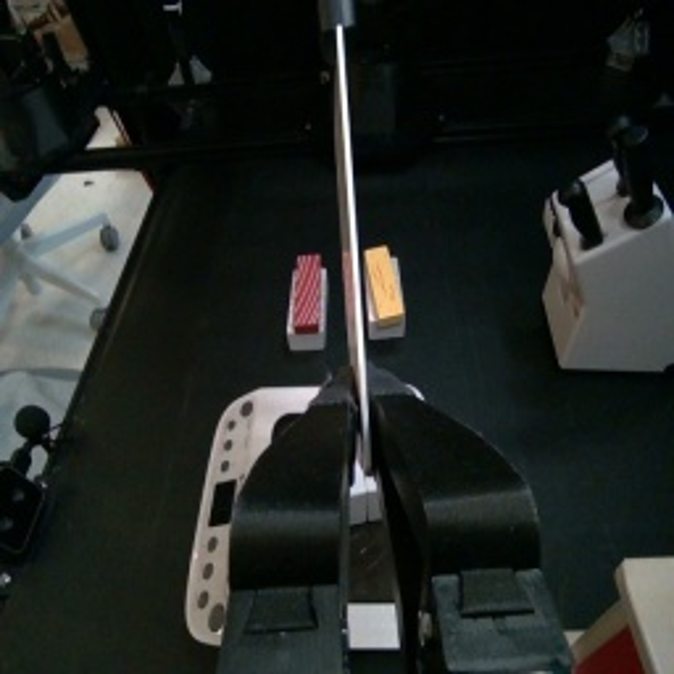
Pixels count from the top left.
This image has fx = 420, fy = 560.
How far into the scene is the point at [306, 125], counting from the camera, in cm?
Close to 58.6 cm.
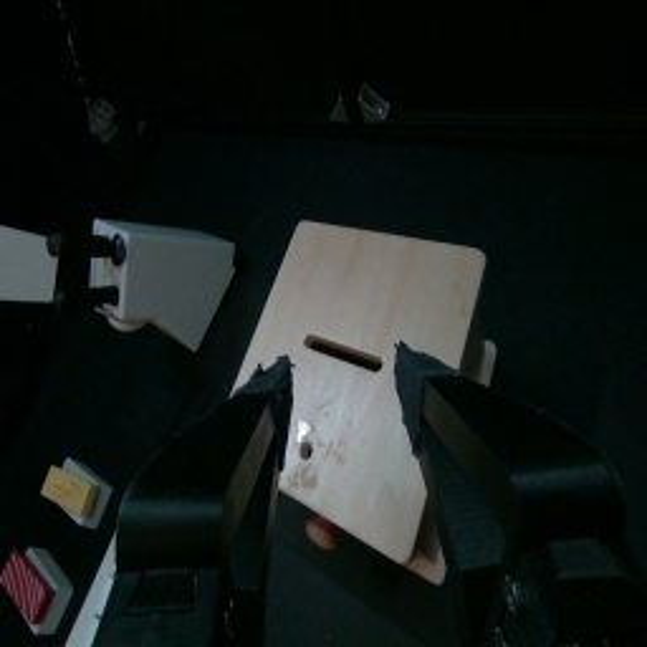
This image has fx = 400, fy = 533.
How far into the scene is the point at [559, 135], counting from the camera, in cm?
Close to 34.7 cm.
